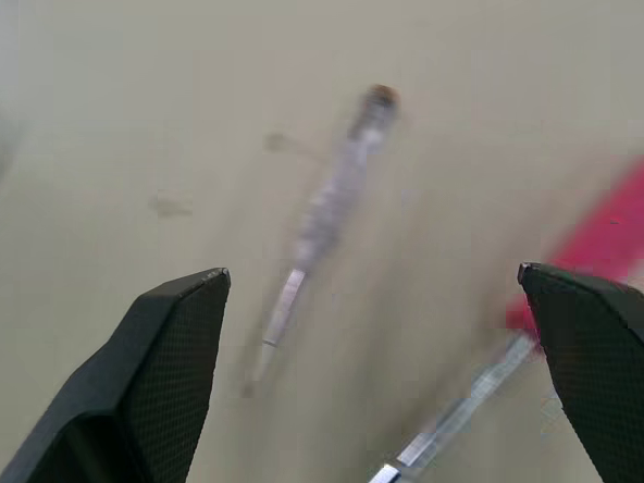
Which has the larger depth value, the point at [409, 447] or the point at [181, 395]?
point at [409, 447]
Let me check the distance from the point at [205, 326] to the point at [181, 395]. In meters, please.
0.016
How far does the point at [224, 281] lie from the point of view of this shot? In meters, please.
0.099
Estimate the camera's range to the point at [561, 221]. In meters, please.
0.145
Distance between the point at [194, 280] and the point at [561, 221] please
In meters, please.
0.124
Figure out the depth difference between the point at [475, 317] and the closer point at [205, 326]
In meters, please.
0.052
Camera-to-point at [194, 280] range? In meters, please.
0.087
